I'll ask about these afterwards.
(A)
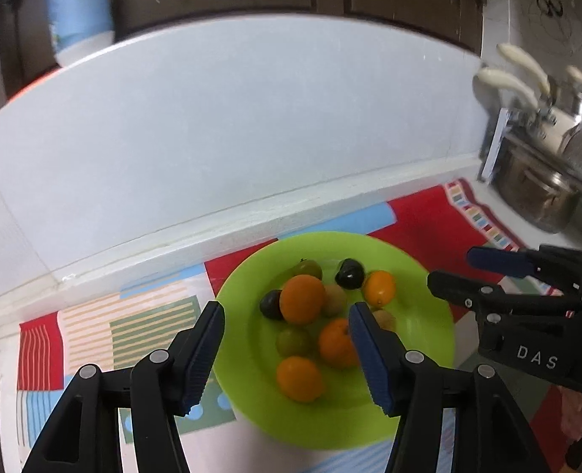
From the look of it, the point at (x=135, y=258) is twenty-three centimetres from the camera.
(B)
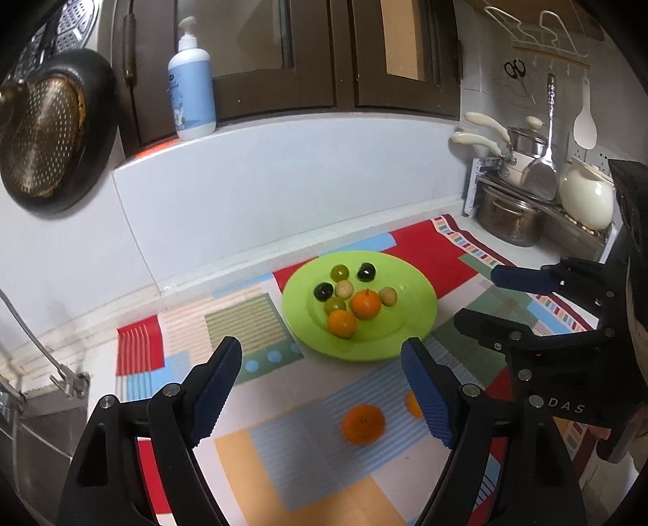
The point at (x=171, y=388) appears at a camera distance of seven centimetres.
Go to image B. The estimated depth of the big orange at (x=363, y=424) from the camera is nineteen centimetres.
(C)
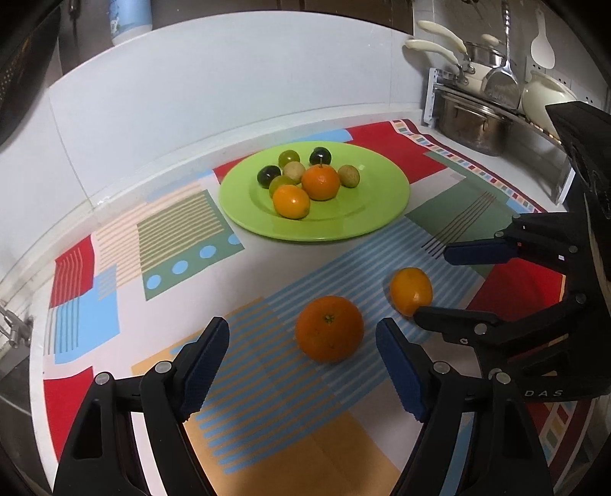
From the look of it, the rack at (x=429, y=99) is forty centimetres from the camera.
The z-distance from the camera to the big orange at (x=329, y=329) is twelve centimetres.
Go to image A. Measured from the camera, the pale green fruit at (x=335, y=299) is twenty-one centimetres away.
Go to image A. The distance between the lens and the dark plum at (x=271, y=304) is twenty-one centimetres.
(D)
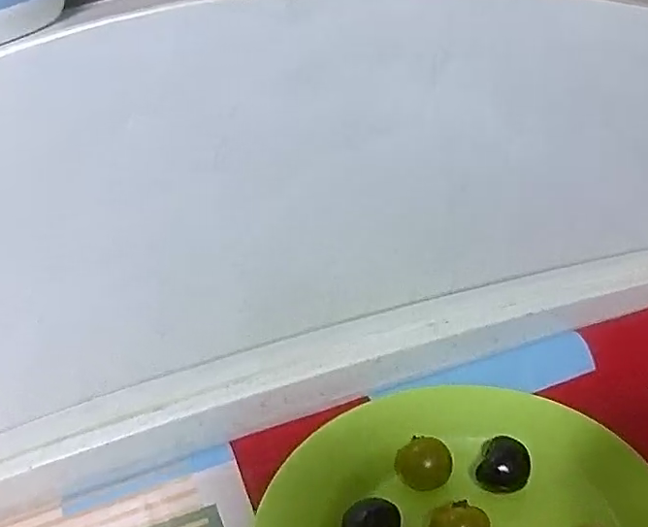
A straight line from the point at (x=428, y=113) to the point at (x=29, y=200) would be nineteen centimetres long.
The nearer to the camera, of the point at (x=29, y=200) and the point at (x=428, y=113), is the point at (x=29, y=200).
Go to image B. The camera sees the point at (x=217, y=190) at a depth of thirty centimetres.
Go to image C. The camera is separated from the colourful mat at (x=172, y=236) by twenty-three centimetres.
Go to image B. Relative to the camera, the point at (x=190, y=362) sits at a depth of twenty-eight centimetres.
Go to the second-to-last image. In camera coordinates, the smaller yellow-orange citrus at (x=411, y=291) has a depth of fourteen centimetres.
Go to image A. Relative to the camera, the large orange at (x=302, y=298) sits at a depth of nineteen centimetres.
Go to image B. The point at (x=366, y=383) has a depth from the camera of twenty-five centimetres.
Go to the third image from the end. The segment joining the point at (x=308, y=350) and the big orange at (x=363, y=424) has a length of twelve centimetres.
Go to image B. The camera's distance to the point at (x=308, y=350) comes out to twenty-nine centimetres.
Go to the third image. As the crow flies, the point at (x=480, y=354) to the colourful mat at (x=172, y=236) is twenty-eight centimetres.
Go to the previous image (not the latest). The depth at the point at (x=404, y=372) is eight centimetres.
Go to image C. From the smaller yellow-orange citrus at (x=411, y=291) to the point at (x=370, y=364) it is five centimetres.
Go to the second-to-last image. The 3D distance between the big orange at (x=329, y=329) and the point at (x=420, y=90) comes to sixty-one centimetres.
